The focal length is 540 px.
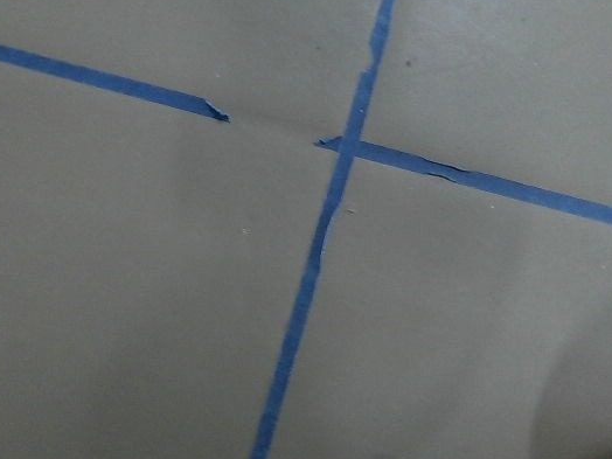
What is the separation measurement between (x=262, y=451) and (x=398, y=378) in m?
0.090

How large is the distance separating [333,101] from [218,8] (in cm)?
8.9

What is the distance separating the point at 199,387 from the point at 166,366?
2.3 centimetres

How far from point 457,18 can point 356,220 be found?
0.446 feet

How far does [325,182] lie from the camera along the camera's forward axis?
32.1cm

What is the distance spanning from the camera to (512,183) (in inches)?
12.44

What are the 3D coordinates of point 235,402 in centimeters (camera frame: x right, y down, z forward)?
(-4.1, 10.1, 31.9)

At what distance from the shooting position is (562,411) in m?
0.310

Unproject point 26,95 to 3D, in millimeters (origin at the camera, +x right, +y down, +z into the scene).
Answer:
(-168, -81, 330)

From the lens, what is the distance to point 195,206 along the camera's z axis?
12.75 inches

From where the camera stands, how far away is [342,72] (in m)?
0.322

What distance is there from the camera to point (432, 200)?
0.318 metres

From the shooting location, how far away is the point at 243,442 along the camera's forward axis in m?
0.318

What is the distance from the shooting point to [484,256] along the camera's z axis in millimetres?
315

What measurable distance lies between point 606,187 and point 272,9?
22.6 centimetres

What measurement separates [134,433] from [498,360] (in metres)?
0.217

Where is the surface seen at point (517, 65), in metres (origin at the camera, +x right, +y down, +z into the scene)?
(0.127, -0.098, 0.318)

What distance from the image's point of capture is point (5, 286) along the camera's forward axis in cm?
32.8
